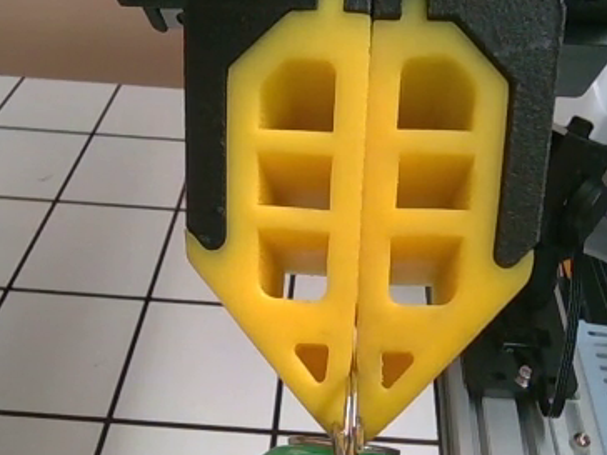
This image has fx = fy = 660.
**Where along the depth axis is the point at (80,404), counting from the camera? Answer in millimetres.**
400 mm

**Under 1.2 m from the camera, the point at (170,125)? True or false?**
true

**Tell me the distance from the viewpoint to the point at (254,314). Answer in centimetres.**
9.6 cm

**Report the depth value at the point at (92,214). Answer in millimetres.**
536 mm

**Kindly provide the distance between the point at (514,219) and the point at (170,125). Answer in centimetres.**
57.5 cm

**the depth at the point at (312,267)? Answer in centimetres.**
10.7 cm

